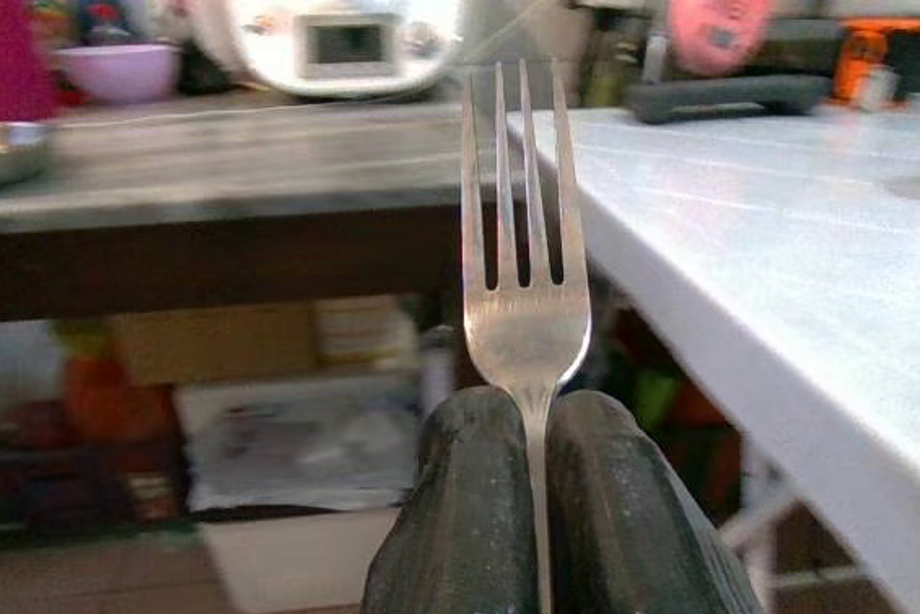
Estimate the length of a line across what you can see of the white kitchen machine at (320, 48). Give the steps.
Physical span ≈ 26.9 cm
Edge pixels: (240, 48), (458, 48)
Apparent span = 458 − 240 = 218 px
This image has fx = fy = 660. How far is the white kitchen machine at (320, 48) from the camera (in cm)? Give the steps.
Depth = focal length × physical span / apparent span = 660 × 26.9 / 218 = 81.4 cm
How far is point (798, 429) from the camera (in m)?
0.239
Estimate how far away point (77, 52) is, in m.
0.882
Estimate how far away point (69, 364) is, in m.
1.061
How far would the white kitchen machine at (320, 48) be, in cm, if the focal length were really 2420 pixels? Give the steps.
Depth = focal length × physical span / apparent span = 2420 × 26.9 / 218 = 298.6 cm
